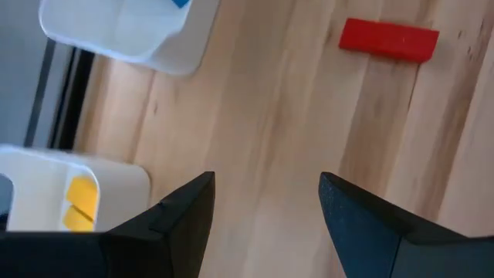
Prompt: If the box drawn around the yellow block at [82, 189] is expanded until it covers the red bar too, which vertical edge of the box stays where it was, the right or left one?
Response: left

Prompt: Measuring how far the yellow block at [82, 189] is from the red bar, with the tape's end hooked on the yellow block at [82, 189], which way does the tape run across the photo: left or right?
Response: right

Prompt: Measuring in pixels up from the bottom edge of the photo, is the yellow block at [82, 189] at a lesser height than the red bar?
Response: yes

